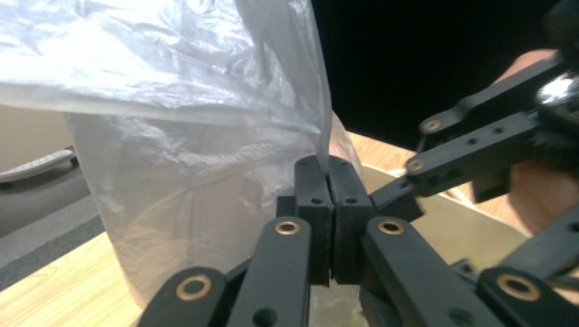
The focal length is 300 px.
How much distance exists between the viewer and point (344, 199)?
0.270 feet

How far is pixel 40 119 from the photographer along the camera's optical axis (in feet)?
3.746

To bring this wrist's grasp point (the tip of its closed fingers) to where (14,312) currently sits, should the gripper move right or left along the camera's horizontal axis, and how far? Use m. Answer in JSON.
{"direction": "left", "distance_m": 0.318}

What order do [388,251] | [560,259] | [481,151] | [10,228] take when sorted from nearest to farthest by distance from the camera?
[388,251] < [560,259] < [481,151] < [10,228]

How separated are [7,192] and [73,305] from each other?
1.713 meters

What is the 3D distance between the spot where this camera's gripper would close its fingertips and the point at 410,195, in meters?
0.046

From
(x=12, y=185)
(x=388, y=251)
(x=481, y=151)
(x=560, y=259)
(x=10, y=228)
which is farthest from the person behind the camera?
(x=12, y=185)

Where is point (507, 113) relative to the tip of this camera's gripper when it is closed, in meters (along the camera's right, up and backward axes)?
(0.086, 0.029, -0.016)

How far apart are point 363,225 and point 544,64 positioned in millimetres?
108

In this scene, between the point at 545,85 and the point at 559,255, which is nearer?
the point at 559,255

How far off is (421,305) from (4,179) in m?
2.078

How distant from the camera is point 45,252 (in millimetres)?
1186

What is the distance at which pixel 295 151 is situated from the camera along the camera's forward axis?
0.345ft

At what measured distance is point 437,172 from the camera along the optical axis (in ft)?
0.402

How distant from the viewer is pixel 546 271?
8.8 centimetres

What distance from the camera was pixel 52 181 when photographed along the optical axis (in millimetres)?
1581

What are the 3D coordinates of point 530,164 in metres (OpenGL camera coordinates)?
(0.101, 0.000, -0.123)

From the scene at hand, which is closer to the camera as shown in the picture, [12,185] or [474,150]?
[474,150]

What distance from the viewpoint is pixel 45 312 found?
1.070 ft

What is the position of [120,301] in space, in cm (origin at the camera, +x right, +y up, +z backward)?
(-19.1, -15.6, -33.0)

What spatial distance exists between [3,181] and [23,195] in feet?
0.739

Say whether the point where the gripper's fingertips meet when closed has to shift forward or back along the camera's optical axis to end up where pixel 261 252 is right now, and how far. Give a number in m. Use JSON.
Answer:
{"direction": "back", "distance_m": 0.052}

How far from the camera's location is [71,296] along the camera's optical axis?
1.118 feet

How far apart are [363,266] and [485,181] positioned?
9.6 centimetres

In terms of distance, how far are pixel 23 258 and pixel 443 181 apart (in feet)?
5.187

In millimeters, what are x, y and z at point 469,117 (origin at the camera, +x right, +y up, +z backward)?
(82, 21, -135)
